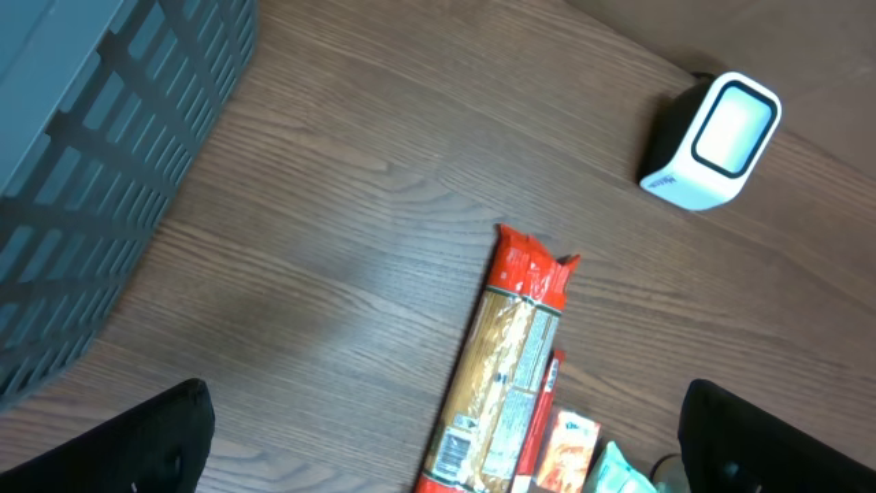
how far is the hand from the pasta pack at the finger tips
roughly 340 mm
